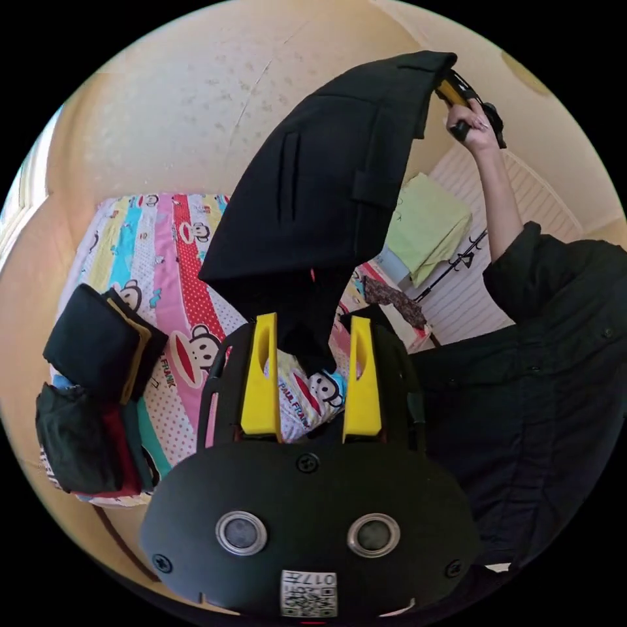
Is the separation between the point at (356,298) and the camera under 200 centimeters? yes
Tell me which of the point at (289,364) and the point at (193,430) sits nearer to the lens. the point at (193,430)
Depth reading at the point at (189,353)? about 49.5 centimeters
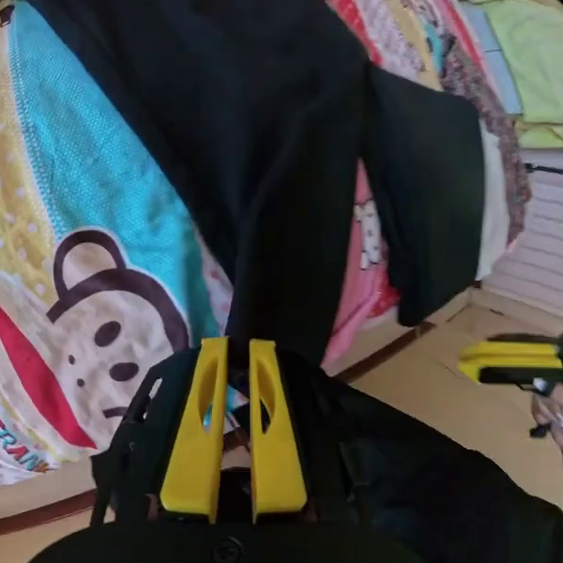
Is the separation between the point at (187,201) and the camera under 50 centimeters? yes
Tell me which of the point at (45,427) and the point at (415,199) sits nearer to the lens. the point at (45,427)
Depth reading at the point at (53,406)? about 13.9 centimeters
